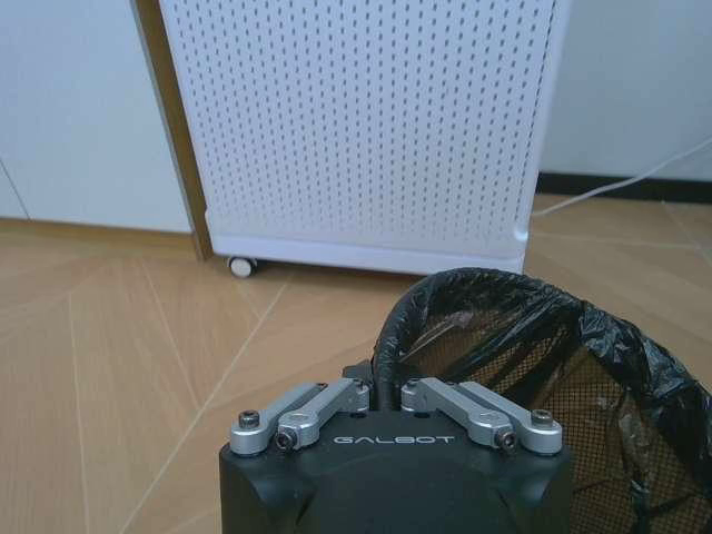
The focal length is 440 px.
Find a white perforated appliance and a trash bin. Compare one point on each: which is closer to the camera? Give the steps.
White perforated appliance: at (367, 132), depth: about 64.5 cm
Trash bin: at (507, 333), depth: about 28.0 cm
Comparison: 28.0 < 64.5
Answer: trash bin
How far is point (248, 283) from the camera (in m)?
0.846
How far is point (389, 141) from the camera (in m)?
0.644
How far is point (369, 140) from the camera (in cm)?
65.1
